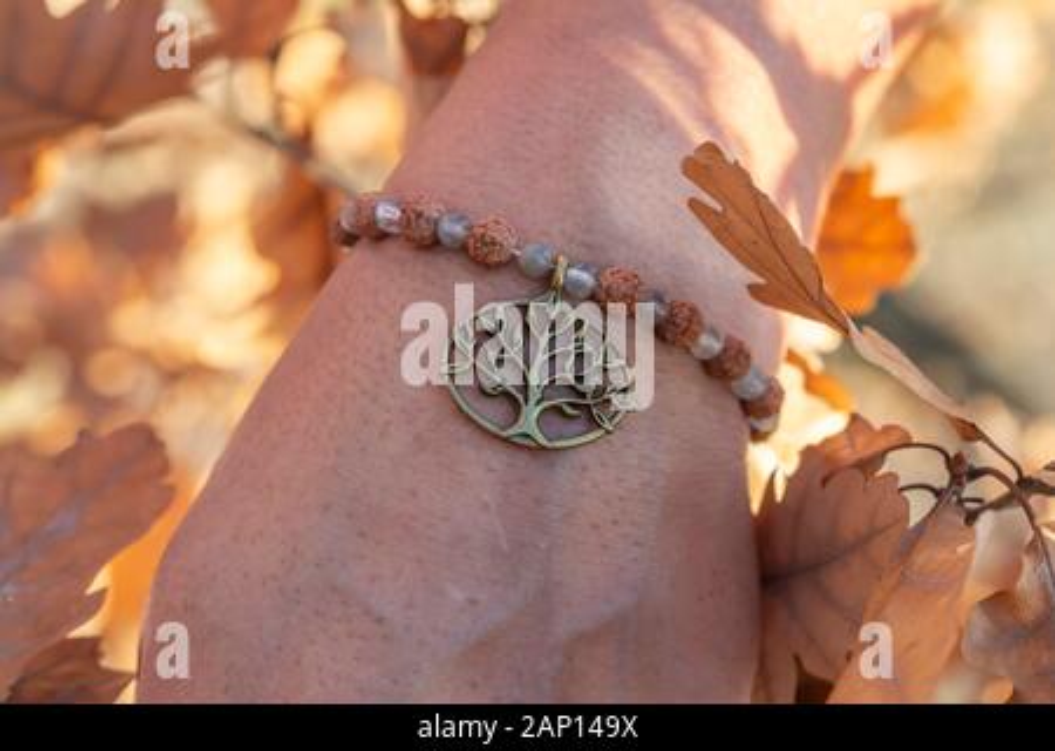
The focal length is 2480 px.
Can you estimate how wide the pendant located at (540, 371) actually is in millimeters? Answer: around 25mm
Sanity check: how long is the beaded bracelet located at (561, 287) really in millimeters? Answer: around 66mm
